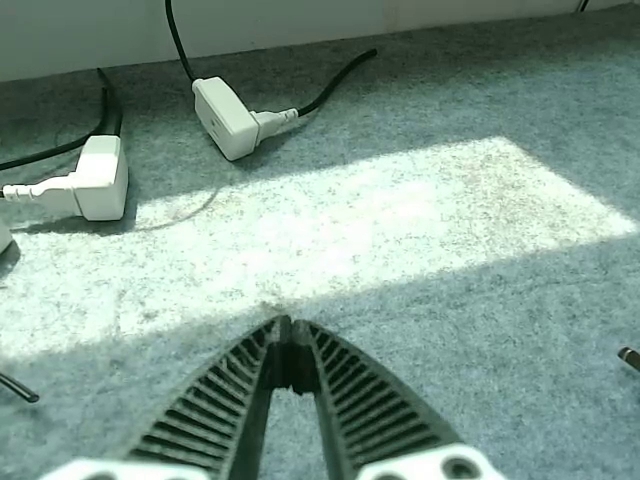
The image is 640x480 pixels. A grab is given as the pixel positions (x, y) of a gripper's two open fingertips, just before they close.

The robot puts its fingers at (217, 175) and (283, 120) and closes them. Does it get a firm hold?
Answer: No

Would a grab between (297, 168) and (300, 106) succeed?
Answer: No

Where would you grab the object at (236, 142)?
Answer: [[227, 176], [249, 101]]

